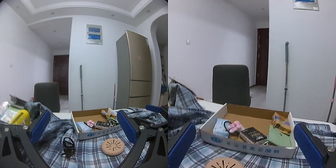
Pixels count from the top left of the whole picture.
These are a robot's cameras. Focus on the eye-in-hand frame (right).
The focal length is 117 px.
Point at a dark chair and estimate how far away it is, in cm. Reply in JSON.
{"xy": [231, 84], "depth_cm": 112.5}
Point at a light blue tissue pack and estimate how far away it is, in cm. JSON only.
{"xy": [220, 130], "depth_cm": 29.6}
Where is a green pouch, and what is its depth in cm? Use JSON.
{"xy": [279, 137], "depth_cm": 26.5}
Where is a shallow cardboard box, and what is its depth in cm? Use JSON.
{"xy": [250, 145], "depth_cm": 24.0}
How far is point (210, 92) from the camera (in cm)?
237.7
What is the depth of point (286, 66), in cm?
127.9
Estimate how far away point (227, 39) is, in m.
2.590
